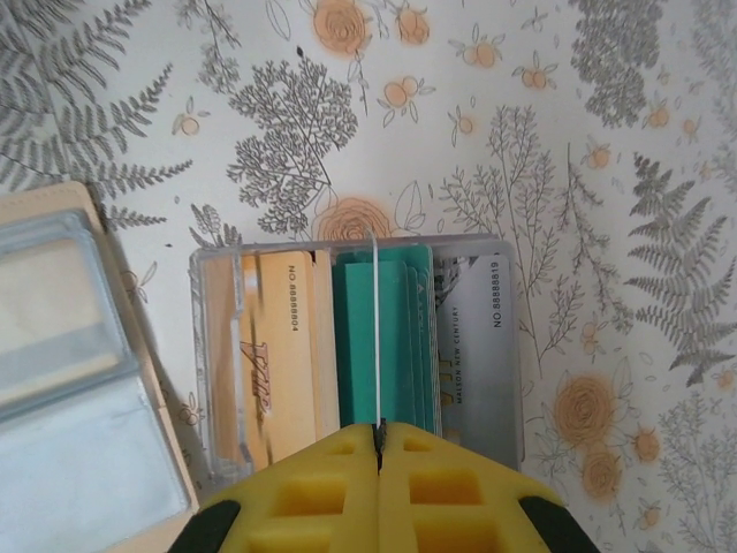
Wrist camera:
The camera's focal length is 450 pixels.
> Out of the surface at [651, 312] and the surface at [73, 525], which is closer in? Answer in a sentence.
The surface at [73, 525] is nearer the lens.
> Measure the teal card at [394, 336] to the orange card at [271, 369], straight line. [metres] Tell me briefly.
About 0.050 m apart.
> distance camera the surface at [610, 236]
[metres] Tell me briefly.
0.275 m.
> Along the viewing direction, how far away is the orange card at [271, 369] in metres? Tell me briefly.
Looks like 0.176 m.
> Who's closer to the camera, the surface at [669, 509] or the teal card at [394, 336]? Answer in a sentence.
The teal card at [394, 336] sits closer.
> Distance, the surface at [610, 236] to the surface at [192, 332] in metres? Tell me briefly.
About 0.244 m apart.
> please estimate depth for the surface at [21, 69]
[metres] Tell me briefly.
0.181 m or so.
